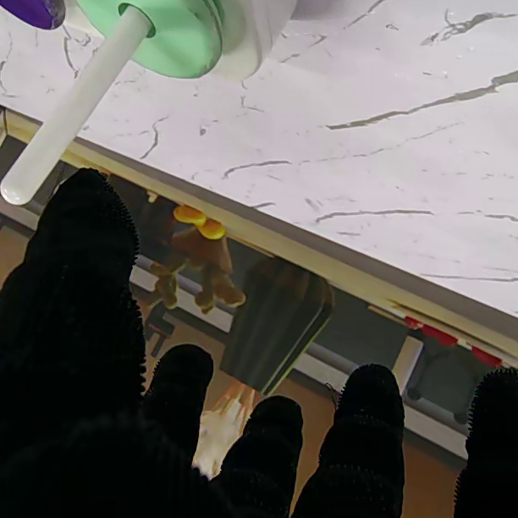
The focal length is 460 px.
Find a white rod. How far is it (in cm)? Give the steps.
Position in the image: (41, 154)
Edge pixels: (8, 201), (141, 13)
Apparent size = sqrt((141 - 8)^2 + (201 - 13)^2) = 230 px
Real size ≈ 7.6 cm
Depth = focal length * real size / apparent size = 460 * 7.6 / 230 = 15.2 cm
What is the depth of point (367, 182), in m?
0.282
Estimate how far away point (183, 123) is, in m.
0.348
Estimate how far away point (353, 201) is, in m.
0.314
